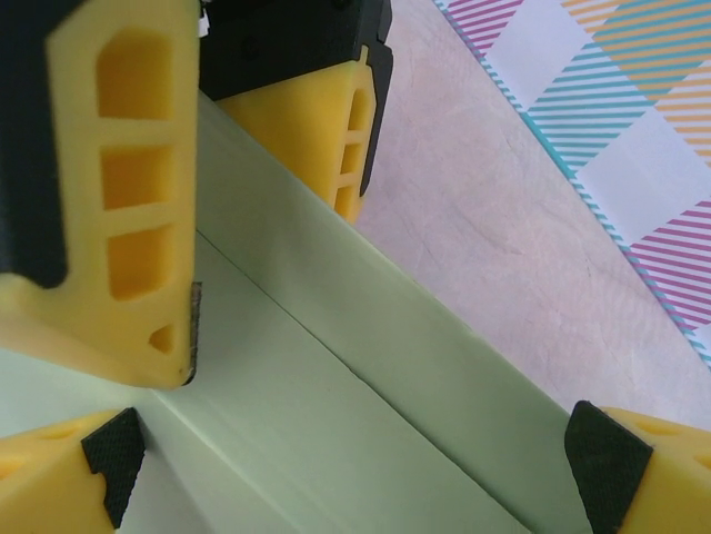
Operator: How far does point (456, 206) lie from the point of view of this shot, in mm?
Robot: About 327 mm.
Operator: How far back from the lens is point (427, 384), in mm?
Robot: I'd estimate 100 mm.
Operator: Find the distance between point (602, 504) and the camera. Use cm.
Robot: Close to 8.2 cm.
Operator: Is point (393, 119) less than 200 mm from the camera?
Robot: No
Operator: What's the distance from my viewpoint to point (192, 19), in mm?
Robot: About 55 mm.
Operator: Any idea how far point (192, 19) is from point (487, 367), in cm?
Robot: I'd say 8.3 cm.
